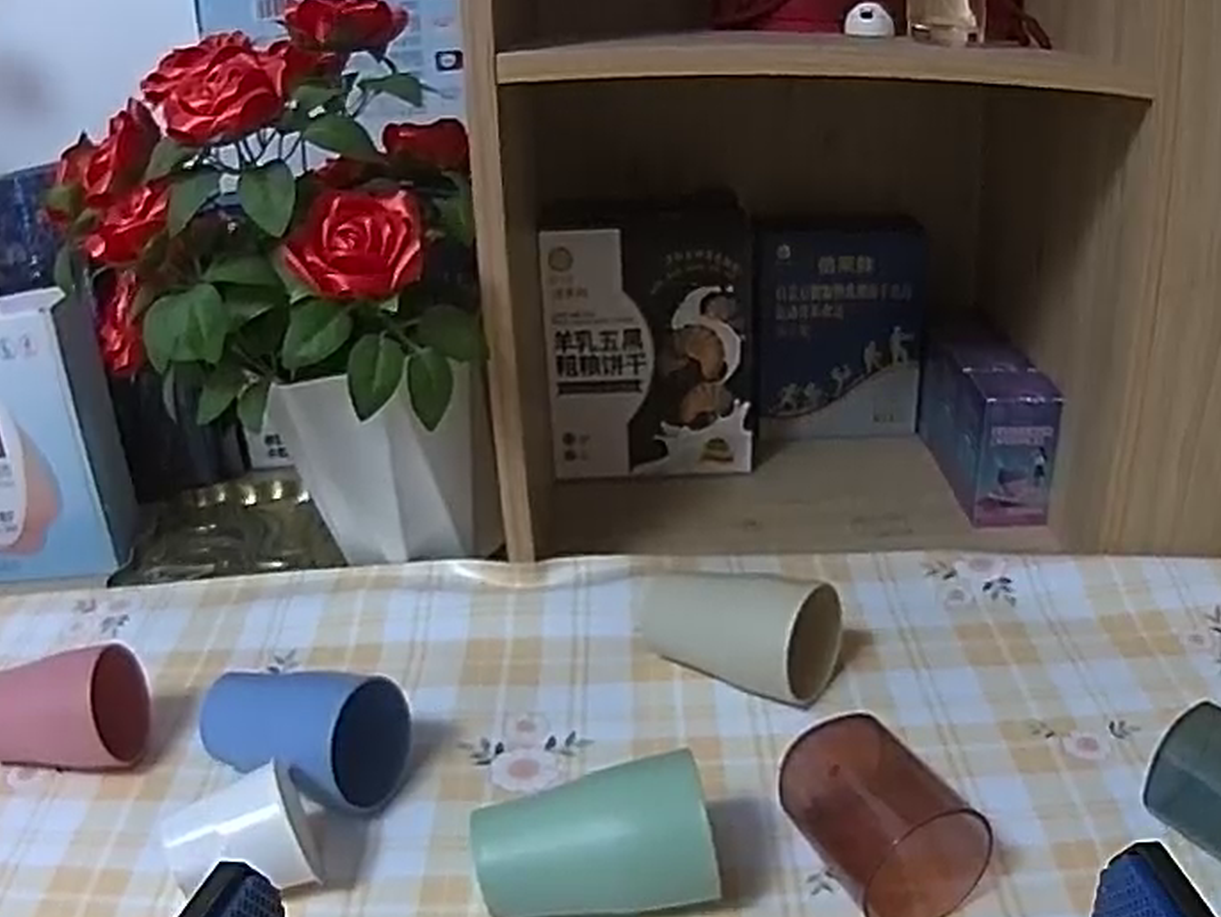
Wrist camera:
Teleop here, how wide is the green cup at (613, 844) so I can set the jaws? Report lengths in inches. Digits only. 2.5
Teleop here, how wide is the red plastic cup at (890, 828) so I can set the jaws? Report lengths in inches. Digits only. 2.4
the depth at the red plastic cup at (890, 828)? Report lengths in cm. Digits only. 45.5
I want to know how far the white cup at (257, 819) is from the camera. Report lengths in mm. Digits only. 473
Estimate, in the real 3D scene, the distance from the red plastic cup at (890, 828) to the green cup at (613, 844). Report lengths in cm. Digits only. 11.9
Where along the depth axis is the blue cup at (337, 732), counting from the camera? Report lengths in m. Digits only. 0.548
